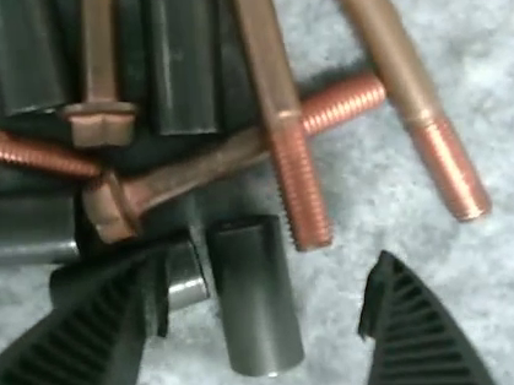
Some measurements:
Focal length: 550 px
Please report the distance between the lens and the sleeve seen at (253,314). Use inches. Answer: 5 inches.
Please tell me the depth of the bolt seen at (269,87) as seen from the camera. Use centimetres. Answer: 12 centimetres.
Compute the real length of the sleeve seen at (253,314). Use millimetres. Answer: 36 millimetres.
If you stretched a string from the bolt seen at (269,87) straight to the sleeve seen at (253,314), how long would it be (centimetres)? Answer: 5 centimetres.
